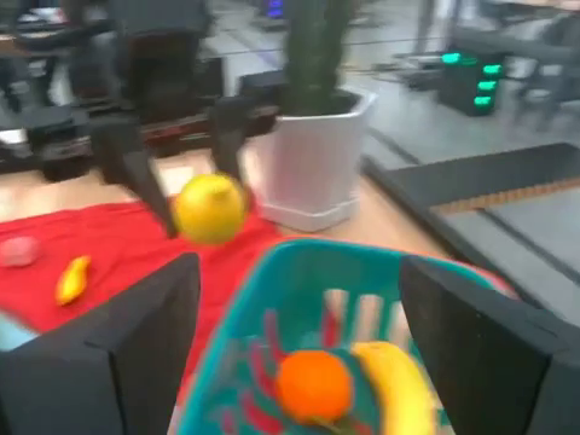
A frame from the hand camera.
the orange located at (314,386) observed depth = 268mm
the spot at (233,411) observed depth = 246mm
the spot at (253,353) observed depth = 270mm
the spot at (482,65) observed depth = 3034mm
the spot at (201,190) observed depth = 228mm
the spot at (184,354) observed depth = 92mm
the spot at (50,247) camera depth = 425mm
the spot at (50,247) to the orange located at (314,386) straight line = 337mm
